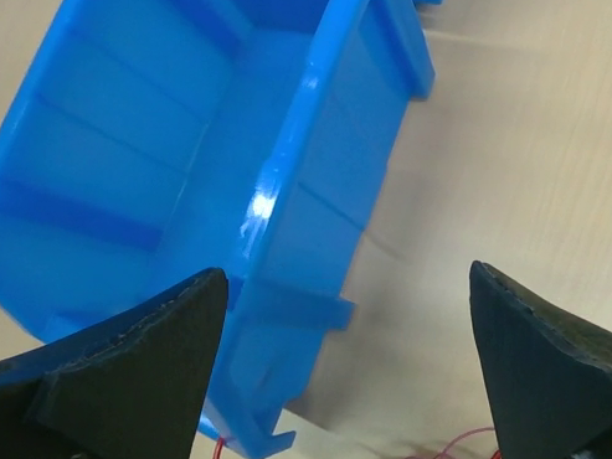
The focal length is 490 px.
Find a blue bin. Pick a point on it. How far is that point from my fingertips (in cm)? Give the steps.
Where the fingertips would meet: at (346, 276), depth: about 14.9 cm
Blue bin: at (205, 115), depth: about 31.7 cm
Forward = object depth - fingertip depth = 31.7 - 14.9 = 16.8 cm
Right of the fingertips: about -9.7 cm
Down from the fingertips: about -8.2 cm
Total distance = sqrt(forward^2 + right^2 + down^2) = sqrt(16.8^2 + (-9.7)^2 + (-8.2)^2) = 21.1 cm
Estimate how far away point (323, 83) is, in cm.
16.9
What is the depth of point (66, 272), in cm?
25.7
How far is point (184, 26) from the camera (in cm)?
28.5
